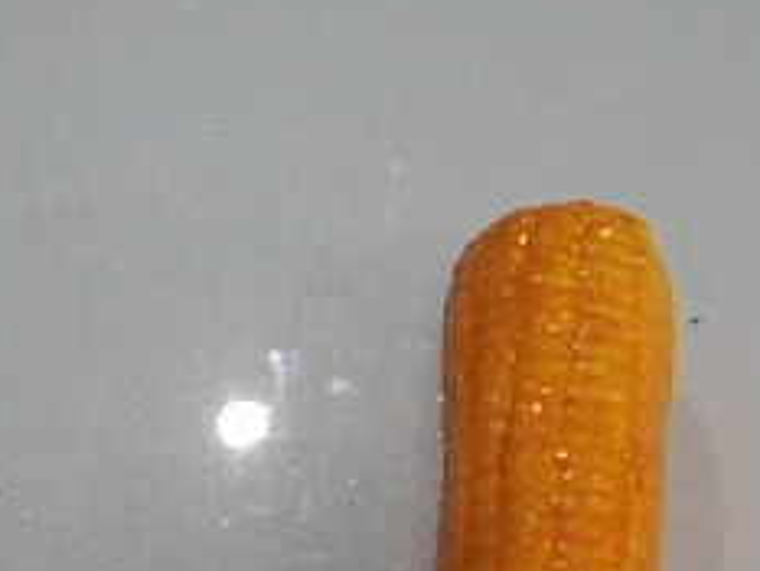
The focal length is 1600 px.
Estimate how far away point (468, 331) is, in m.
0.30
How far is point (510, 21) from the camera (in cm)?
38.3
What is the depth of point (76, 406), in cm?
33.7
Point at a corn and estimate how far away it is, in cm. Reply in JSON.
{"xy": [559, 311], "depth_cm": 29.0}
